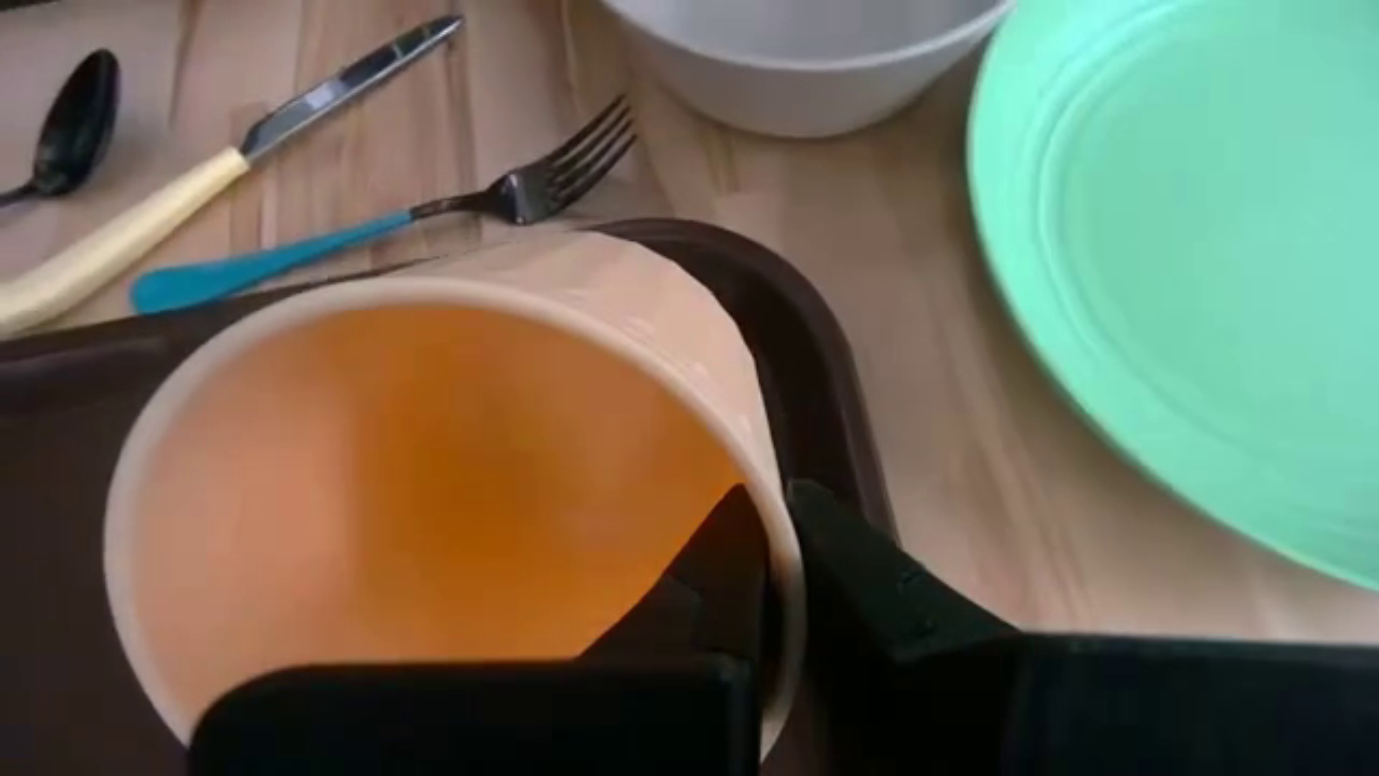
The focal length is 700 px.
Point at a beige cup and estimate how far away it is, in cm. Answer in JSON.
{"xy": [434, 462], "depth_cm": 14.1}
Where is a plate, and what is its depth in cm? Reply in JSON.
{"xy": [1175, 130], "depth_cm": 25.4}
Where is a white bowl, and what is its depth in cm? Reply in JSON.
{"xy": [798, 67], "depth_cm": 19.9}
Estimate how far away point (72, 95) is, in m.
0.276
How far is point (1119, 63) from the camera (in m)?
0.258
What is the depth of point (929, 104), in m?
0.267
